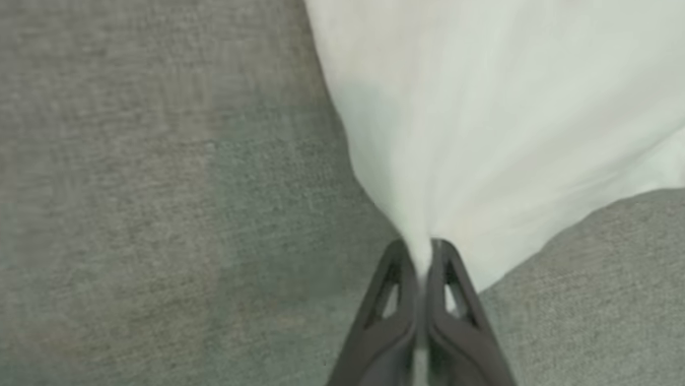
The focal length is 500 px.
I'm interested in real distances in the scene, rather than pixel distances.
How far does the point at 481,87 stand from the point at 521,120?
0.013 meters

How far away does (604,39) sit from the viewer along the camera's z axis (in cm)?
11.5

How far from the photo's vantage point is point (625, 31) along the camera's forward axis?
0.115 metres

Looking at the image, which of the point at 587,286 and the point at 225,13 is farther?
the point at 587,286

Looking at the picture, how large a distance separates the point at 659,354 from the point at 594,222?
0.058 metres

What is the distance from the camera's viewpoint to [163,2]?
0.355ft

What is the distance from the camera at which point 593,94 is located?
4.58 inches

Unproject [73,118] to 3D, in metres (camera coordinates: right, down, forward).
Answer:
(-0.054, -0.015, 0.108)

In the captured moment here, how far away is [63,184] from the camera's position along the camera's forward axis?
0.360 feet

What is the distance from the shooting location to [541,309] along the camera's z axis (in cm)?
13.4

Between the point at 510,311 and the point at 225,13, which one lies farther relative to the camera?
the point at 510,311

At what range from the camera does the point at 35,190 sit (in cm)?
10.9

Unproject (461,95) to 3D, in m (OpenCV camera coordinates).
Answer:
(0.027, -0.022, 0.112)

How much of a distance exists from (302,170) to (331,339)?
0.142ft

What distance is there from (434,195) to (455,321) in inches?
1.55

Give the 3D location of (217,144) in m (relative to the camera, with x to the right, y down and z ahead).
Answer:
(-0.027, -0.010, 0.113)

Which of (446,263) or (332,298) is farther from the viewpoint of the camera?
(332,298)

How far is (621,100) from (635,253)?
0.049 meters

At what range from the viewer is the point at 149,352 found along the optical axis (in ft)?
0.386

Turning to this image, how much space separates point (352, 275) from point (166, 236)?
4.3cm

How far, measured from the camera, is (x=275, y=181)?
116 millimetres
